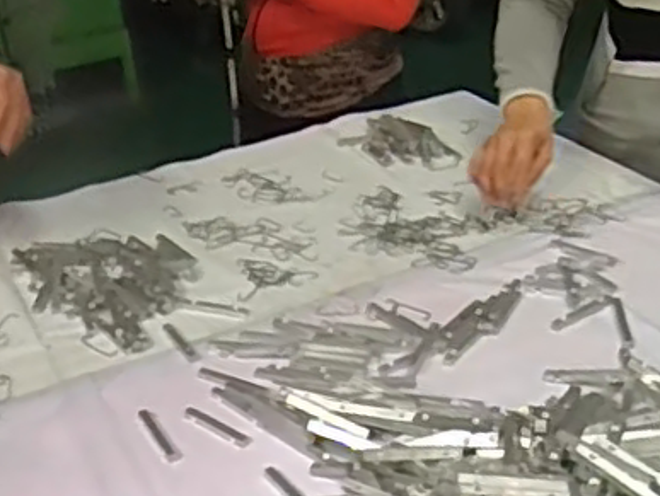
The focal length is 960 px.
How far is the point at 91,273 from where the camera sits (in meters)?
1.096

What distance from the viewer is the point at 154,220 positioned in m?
1.250

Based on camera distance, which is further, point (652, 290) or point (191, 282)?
point (191, 282)

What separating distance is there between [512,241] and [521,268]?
0.231 ft

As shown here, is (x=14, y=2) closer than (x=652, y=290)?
No

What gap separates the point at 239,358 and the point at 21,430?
0.213m

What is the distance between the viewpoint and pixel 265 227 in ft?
3.972

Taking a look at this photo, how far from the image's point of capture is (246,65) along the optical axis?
5.508 ft

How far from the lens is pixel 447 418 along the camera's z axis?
2.557ft

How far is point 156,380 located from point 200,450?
12.8cm

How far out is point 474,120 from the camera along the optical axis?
147.0 centimetres

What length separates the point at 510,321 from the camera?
0.951 metres

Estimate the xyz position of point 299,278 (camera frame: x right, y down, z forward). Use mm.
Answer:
(-35, 35, 1084)

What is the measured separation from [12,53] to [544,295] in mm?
1802

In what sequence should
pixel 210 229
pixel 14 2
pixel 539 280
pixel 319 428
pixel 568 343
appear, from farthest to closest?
pixel 14 2 > pixel 210 229 > pixel 539 280 > pixel 568 343 > pixel 319 428

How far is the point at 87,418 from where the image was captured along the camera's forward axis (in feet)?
2.863

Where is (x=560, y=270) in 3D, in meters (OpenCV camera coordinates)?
(0.249, 0.024, 1.034)

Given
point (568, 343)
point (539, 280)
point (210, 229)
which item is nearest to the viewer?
point (568, 343)

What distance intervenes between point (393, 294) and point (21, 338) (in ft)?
1.318

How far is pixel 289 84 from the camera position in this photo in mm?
1599

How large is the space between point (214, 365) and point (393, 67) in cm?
79.5

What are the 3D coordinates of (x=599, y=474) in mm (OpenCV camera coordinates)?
(188, 158, 656)
